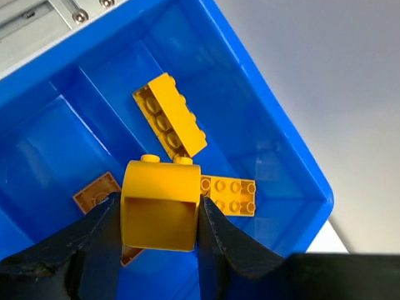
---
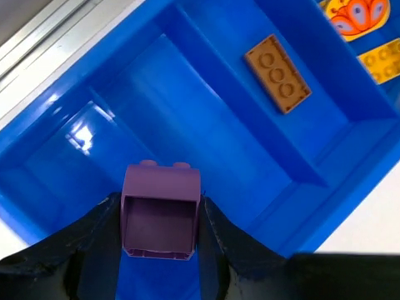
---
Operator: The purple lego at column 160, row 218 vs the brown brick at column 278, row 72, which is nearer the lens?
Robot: The purple lego, I think.
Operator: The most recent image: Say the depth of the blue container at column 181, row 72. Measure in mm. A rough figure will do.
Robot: I'd say 284 mm.
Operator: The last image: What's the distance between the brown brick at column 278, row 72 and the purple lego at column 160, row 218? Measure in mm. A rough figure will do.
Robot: approx 210 mm
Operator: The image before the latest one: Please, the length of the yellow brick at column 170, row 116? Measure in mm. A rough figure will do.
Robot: 64 mm or so.
